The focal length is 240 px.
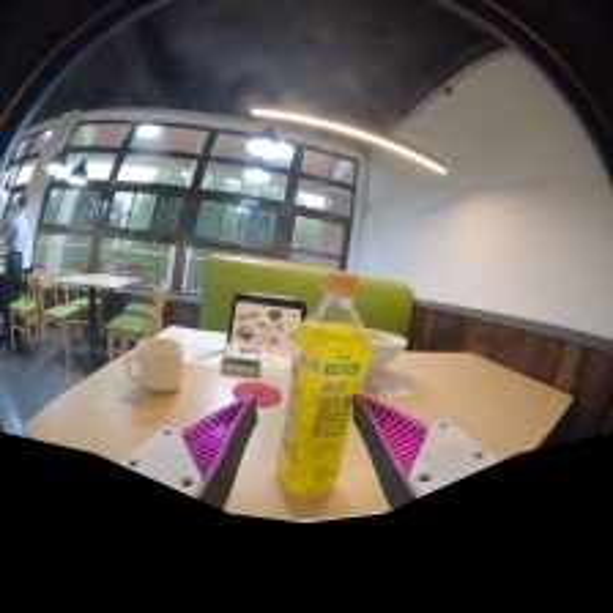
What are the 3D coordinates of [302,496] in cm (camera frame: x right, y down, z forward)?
(-0.6, 19.1, 18.0)

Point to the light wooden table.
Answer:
[97,417]

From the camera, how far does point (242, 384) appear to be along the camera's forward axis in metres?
0.429

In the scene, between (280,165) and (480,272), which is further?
(280,165)

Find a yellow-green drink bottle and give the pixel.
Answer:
[324, 398]

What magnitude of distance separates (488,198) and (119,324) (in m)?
2.702

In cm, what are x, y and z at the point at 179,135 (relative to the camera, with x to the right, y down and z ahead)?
(-180.3, -237.6, 230.1)

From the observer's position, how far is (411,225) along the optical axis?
177.1 centimetres

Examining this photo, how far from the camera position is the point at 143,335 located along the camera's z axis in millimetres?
1501

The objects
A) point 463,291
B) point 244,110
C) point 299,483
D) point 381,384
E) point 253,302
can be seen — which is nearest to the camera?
point 299,483

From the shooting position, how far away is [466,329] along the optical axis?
41.89 inches

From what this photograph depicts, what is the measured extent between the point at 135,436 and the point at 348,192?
3.492m

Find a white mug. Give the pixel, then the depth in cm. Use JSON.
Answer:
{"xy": [157, 359], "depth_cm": 30.9}

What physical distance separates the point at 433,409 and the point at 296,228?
2.928 metres

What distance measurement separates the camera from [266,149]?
175.3 centimetres

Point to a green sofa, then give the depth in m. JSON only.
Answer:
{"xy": [214, 288], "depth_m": 1.246}

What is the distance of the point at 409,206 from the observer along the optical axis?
5.953 feet

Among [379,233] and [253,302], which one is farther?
[379,233]

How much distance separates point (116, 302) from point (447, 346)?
319.5cm

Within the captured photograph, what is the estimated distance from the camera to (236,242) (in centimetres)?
293.1

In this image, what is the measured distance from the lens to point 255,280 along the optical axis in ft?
4.196
